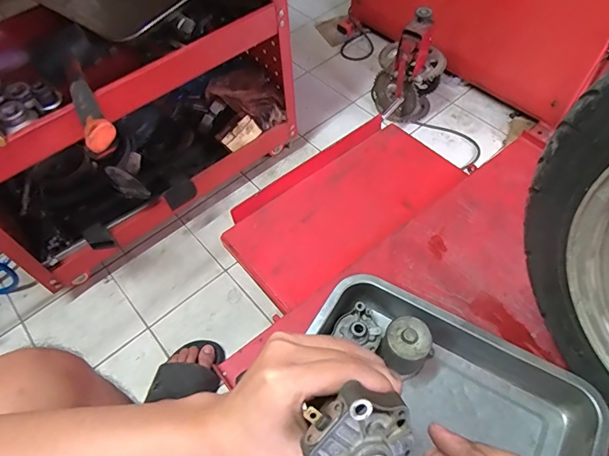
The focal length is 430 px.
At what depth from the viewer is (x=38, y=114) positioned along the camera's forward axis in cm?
68.7

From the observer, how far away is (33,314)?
930 mm

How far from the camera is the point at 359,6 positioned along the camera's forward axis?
1355 millimetres

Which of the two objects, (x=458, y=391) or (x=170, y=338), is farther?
(x=170, y=338)

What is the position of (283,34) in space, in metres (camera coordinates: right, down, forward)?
(-0.044, -0.396, 0.879)

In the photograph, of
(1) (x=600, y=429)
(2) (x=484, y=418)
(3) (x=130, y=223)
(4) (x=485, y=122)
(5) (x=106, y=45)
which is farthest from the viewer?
(4) (x=485, y=122)

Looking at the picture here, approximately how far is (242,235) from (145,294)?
418mm

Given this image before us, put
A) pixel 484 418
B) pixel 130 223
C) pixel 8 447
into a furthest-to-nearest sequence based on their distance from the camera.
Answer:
pixel 130 223
pixel 484 418
pixel 8 447

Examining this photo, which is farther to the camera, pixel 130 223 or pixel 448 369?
pixel 130 223

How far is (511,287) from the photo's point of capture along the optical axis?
559 mm

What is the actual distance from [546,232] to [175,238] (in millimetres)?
801

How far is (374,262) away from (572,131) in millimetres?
287

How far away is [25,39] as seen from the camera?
0.886 metres

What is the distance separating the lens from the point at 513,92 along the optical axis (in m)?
1.167

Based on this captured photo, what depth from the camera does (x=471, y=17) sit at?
3.933ft

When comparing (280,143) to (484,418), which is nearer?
(484,418)

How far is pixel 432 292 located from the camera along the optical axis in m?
0.562

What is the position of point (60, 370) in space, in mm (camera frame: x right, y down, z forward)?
(-212, 124, 374)

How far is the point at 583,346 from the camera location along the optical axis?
1.463ft

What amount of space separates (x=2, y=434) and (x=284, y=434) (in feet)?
0.604

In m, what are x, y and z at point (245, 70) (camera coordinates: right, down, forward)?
(-0.143, -0.382, 1.039)

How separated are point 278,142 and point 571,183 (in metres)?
0.779

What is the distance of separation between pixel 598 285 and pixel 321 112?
945 mm
